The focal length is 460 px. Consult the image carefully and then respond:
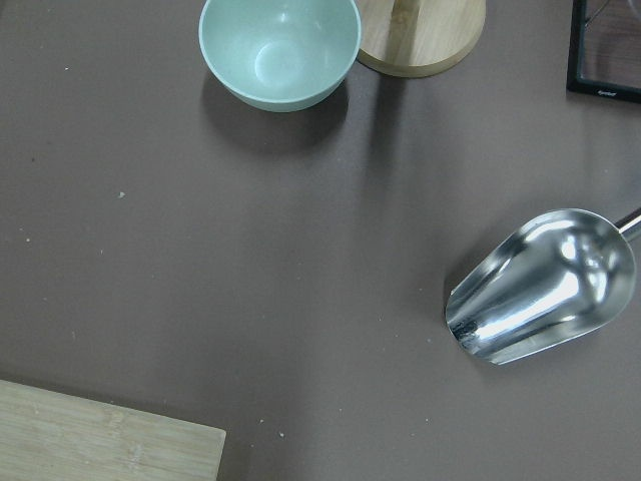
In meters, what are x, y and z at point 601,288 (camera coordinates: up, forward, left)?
(-0.039, 0.366, -0.221)

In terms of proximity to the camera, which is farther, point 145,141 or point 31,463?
point 145,141

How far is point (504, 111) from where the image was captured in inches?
16.79

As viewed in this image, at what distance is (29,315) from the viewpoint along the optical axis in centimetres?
38.9

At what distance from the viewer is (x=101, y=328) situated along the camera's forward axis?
38.7 centimetres

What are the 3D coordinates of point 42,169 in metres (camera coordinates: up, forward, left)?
(0.062, 0.415, 0.251)

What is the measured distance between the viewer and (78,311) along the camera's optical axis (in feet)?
1.28

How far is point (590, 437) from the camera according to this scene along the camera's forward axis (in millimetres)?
369

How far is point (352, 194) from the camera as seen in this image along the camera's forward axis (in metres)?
0.41

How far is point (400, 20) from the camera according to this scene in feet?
1.42

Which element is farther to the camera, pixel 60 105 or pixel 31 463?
pixel 60 105

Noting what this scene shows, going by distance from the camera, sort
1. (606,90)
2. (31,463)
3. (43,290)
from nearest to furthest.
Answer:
(31,463)
(43,290)
(606,90)

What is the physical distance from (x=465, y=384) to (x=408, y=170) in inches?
7.38

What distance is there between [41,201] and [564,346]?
0.47 meters

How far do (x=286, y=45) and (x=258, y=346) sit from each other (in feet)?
0.89

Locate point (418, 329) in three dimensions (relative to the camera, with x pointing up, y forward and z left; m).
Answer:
(-0.075, 0.386, -0.080)

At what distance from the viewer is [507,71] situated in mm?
435

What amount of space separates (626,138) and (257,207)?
0.34 m

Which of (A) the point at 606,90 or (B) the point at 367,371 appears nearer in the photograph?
(B) the point at 367,371

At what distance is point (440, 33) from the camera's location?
1.415 feet

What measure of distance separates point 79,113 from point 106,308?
0.18 meters

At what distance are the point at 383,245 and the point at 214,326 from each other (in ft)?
0.52

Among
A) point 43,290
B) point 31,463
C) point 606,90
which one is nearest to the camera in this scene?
point 31,463
